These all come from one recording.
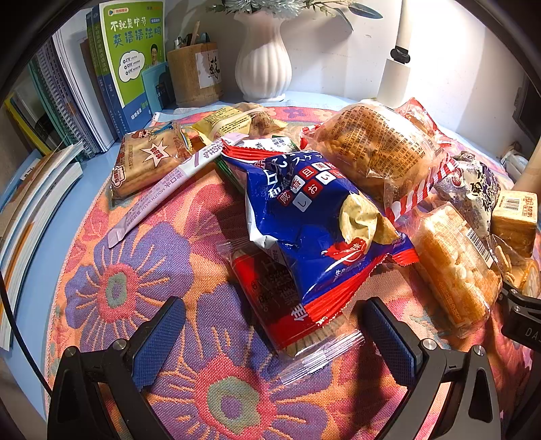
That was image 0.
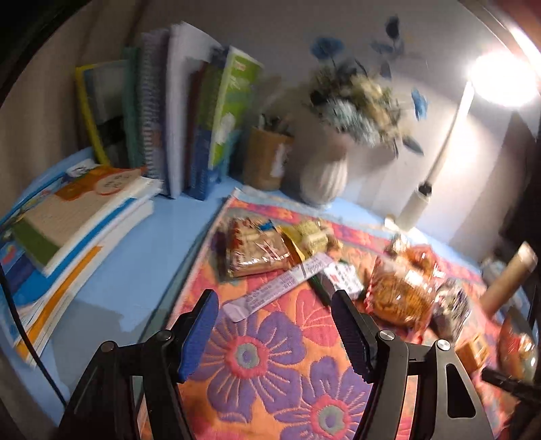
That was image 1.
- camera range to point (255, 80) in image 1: 33 centimeters
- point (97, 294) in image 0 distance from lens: 10 centimeters
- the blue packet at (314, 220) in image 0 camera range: 9 centimeters
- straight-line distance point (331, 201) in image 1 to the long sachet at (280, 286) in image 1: 26 centimeters
